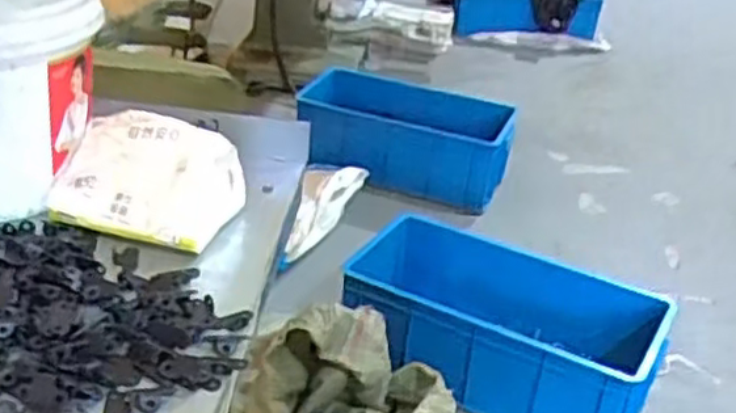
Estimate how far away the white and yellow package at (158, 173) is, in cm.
63.0
